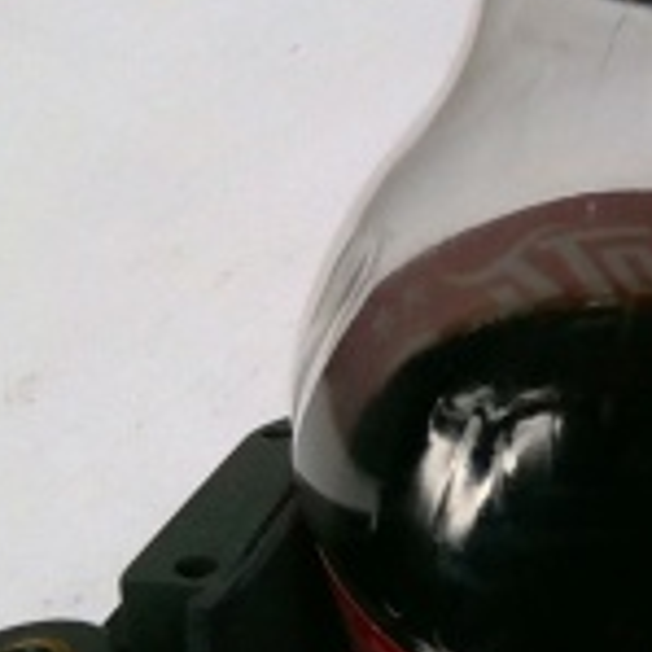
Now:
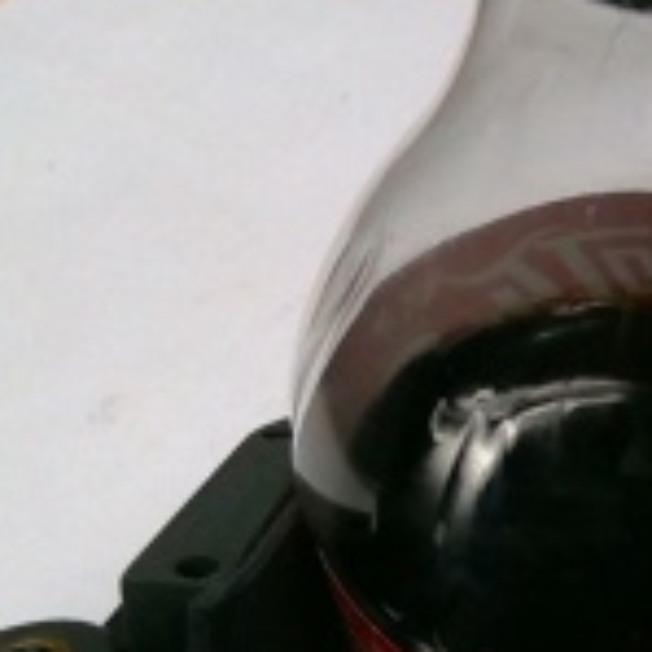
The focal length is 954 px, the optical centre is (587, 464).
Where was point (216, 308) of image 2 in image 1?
[149, 277]
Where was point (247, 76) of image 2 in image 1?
[189, 30]
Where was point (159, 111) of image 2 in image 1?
[93, 68]
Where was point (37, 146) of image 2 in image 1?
out of view
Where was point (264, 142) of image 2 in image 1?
[206, 98]
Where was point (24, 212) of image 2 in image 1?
out of view
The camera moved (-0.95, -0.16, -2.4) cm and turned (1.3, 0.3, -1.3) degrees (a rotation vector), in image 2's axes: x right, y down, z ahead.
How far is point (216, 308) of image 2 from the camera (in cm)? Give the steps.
Same point in image 1: (149, 277)
Lens distortion: small
With the camera's turn undone = (149, 277) rotated by (-1.3, -0.3, 1.3) degrees = (149, 289)
Shift in x = 149 - 216 = -67 px
Pixels from centre = 149 - 587 = -438 px
Depth = (focal length × move right - pixels from centre × move ahead) / shift = (954 × (-0.95) - (-438) × (-2.4)) / (-67) = (-906.3 - 1051.2) / (-67) = -1957.5 / (-67) = 29.2 cm
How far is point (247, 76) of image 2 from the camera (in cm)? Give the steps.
Same point in image 1: (189, 30)
Lens distortion: small
With the camera's turn undone = (189, 30) rotated by (-1.3, -0.3, 1.3) degrees = (197, 46)
Shift in x = 197 - 247 = -50 px
Pixels from centre = 197 - 587 = -390 px
Depth = (focal length × move right - pixels from centre × move ahead) / shift = (954 × (-0.95) - (-390) × (-2.4)) / (-50) = (-906.3 - 936) / (-50) = -1842.3 / (-50) = 36.8 cm
